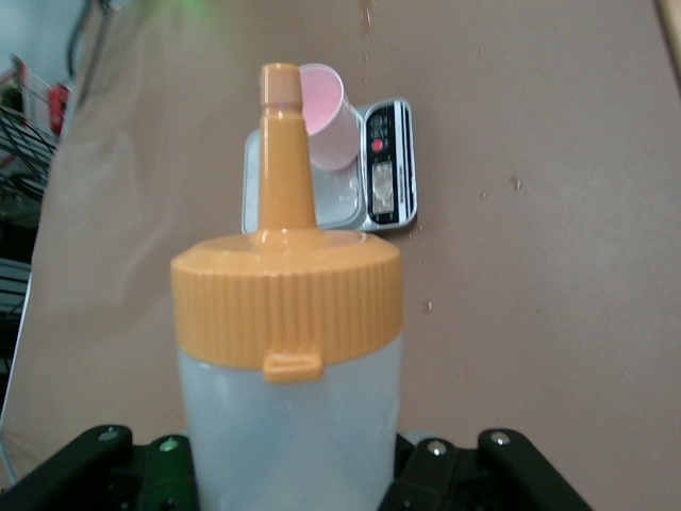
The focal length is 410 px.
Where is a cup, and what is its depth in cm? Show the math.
Pixel: (330, 116)
Edge pixels: (320, 64), (338, 168)
Size in pixels = √((338 − 320)² + (168 − 64)²) = 106 px
Real size ≈ 10.0 cm
Distance from the camera = focal length × real size / size in pixels = 410 × 10.0 / 106 = 38.7 cm
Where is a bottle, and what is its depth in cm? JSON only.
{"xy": [289, 308], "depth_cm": 6.8}
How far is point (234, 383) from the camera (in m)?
0.071
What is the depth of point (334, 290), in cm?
7.1
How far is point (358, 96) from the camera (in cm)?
49.5
